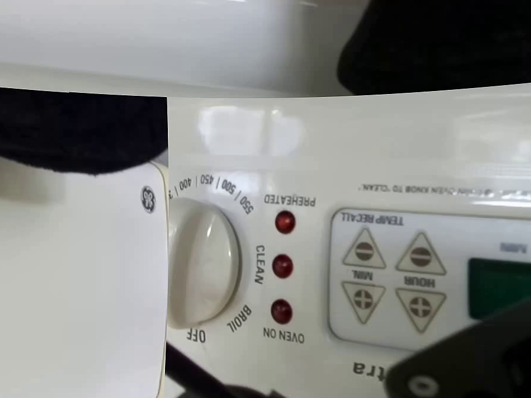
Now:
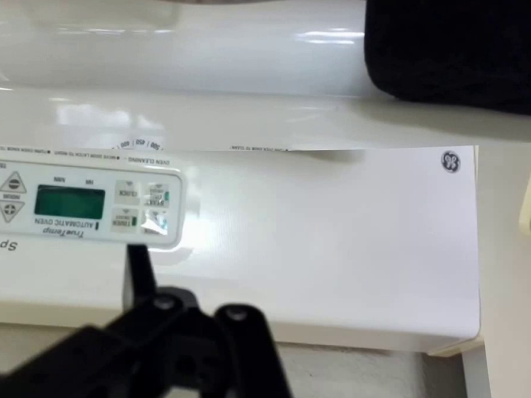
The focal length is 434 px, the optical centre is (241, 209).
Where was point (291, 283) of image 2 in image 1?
out of view
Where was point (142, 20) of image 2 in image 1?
out of view
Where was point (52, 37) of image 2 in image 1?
out of view
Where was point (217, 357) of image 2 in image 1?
on the gripper
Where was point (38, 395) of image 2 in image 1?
on the gripper
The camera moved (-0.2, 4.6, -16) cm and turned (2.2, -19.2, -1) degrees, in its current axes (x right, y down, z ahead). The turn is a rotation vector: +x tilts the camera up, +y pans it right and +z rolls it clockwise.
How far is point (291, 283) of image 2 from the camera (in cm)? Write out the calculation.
Same point in image 1: out of view, so can't triangulate
Depth by eye ~ 31.1 cm
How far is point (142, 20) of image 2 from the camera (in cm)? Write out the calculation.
Same point in image 1: out of view, so can't triangulate
Depth by eye ~ 45.3 cm
